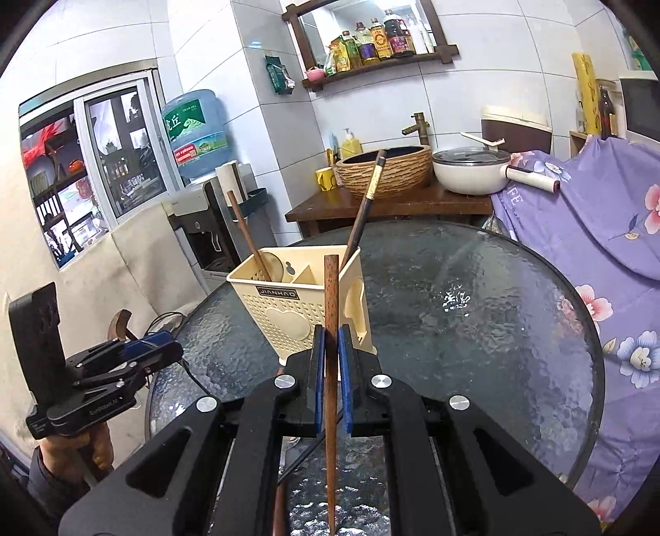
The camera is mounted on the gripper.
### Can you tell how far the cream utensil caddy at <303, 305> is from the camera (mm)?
238 millimetres

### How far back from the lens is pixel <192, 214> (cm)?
98.4 centimetres

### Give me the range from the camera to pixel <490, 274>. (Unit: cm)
39.0 centimetres

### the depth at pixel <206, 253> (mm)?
1147 millimetres

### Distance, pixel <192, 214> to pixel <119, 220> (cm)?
38.3 centimetres

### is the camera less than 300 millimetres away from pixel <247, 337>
No

